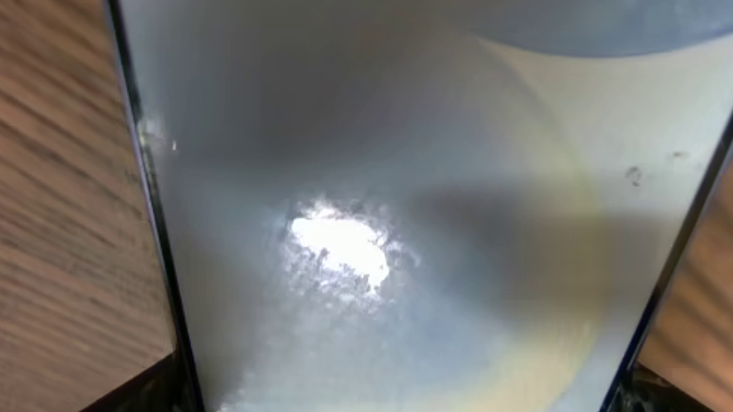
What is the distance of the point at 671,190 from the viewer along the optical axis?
2.74 inches

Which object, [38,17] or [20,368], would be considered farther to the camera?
[20,368]

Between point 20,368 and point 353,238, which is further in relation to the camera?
point 20,368

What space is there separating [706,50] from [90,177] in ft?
0.30

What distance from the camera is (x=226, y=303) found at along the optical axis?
3.37 inches

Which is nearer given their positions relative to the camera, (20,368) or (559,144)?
(559,144)

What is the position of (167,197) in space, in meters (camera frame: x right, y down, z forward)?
(-0.030, -0.001, 0.076)

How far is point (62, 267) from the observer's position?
0.09 m

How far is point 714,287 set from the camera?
3.18 inches

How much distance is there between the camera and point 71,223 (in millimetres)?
86

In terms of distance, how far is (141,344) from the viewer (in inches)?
3.92

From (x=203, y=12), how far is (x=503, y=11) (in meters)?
0.04

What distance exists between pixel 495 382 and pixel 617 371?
0.02m

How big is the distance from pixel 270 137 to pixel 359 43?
0.059ft

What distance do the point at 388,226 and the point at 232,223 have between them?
0.079 ft

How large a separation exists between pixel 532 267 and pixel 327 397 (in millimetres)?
47

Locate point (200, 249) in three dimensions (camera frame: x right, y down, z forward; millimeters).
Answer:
(-26, 7, 80)

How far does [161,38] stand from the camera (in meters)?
0.07

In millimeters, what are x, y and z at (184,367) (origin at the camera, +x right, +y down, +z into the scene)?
(-32, 28, 89)

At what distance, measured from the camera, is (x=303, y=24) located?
0.206 ft

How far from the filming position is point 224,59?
66 mm
